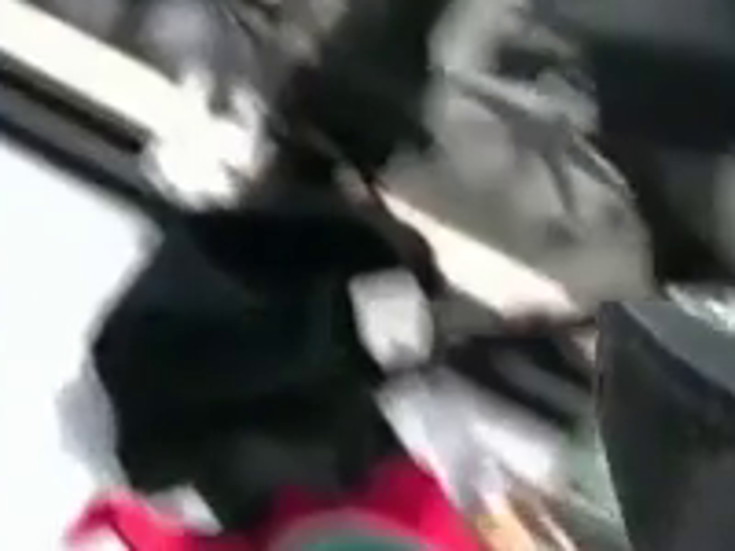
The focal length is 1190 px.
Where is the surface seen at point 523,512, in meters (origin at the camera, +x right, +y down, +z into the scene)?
(0.079, 0.124, 0.666)

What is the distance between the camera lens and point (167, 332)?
0.570 m

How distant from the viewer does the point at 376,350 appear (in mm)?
625

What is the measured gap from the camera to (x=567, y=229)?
361.1 centimetres

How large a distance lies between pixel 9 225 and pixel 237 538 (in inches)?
9.07

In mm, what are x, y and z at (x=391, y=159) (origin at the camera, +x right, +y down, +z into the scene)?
(12, -65, 671)

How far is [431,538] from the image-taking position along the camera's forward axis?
0.564 meters

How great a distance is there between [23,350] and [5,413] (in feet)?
0.149

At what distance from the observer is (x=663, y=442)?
100 millimetres

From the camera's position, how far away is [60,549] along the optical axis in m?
0.487

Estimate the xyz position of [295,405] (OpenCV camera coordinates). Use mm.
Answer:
(-37, 62, 589)

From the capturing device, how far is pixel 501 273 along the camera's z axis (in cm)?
89.3

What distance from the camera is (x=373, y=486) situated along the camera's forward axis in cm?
57.9

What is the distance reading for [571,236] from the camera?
3.575m
